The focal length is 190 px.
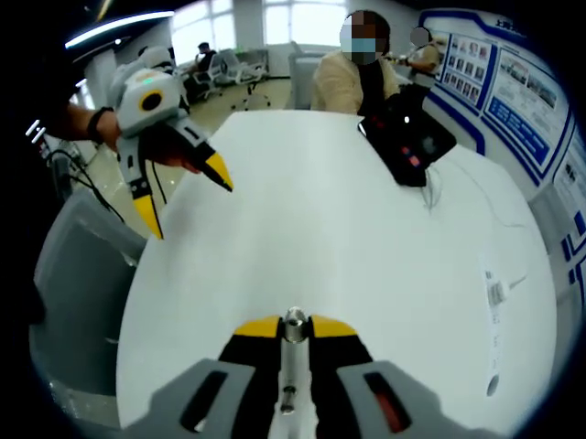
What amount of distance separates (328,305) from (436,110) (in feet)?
11.690

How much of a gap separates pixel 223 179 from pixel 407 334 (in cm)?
28.1

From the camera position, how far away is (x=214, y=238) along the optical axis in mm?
251

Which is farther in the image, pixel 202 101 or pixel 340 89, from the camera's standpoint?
pixel 202 101

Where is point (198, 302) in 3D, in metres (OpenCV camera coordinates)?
(-0.119, 0.092, 0.199)

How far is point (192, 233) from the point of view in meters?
0.254

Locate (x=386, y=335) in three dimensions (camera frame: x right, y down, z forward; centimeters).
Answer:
(10.4, 12.5, 17.8)

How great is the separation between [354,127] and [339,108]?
0.417ft

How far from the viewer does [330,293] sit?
0.690 ft

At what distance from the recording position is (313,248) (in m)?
0.243

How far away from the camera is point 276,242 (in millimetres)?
248

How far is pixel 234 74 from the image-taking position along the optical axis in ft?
5.742

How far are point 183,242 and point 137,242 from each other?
0.094 m

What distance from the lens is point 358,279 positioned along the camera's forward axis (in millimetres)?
219

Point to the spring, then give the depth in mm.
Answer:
[288, 367], 163 mm

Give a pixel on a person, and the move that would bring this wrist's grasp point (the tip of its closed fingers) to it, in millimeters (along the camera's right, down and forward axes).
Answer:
[352,82], offset (169, -502, 321)

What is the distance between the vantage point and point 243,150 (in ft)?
1.205

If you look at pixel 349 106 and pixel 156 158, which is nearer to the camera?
pixel 156 158

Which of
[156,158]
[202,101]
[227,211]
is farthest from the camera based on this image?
[202,101]
